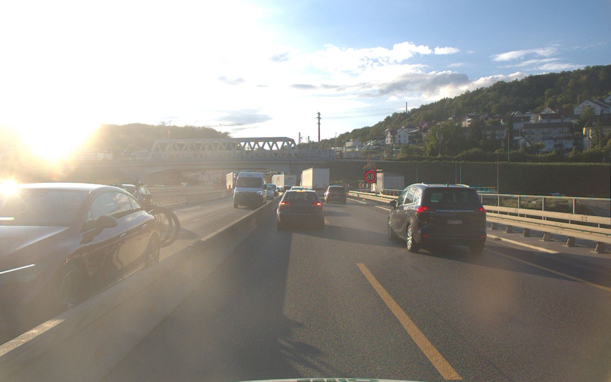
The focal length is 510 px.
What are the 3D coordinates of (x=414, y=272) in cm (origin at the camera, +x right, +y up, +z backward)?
(195, -150, -961)

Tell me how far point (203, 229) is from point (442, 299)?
1232 centimetres

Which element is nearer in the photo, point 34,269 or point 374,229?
point 34,269

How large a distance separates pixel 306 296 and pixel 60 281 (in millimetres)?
3197

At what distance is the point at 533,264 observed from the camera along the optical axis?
1075cm

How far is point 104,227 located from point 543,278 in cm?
731

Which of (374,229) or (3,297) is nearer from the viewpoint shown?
(3,297)

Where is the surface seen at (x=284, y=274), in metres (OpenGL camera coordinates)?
(-0.46, -1.46, -9.13)

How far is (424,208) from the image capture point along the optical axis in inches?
454

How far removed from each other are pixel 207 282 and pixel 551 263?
7431 mm

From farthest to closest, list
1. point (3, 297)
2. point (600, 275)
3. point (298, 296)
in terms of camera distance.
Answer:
point (600, 275), point (298, 296), point (3, 297)

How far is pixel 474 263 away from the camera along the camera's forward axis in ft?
35.8

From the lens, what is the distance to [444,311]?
6.56 meters

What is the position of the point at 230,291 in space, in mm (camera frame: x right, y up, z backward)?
(-1176, -1454, -7569)

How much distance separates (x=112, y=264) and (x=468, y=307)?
463cm

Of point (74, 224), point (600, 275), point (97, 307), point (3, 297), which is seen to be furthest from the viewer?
point (600, 275)

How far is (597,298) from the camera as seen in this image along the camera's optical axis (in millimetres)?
7491

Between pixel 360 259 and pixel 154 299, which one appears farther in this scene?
pixel 360 259

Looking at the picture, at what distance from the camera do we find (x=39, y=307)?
542cm

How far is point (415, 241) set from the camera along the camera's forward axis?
1233 cm

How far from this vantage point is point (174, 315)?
605cm

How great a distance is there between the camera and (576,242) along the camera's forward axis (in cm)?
1383

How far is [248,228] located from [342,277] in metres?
7.42
